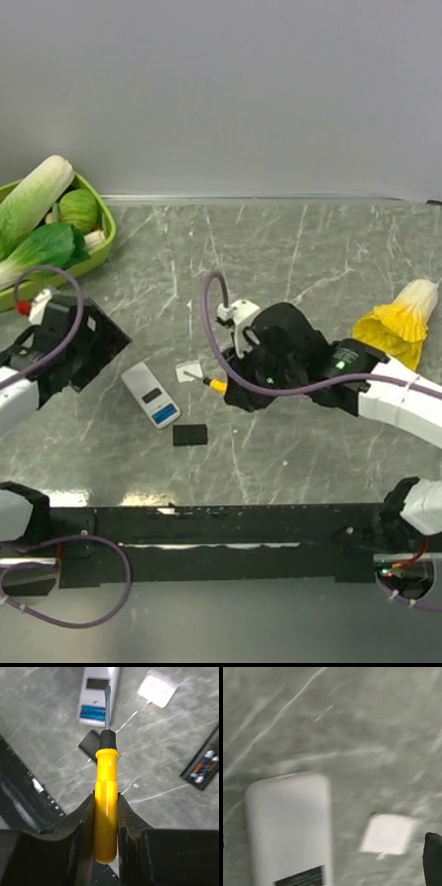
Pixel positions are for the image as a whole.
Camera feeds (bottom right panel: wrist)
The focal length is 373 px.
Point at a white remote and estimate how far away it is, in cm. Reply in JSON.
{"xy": [283, 822], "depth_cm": 23.2}
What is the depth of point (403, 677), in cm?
27.1
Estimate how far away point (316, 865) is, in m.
0.255
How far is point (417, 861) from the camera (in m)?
0.340
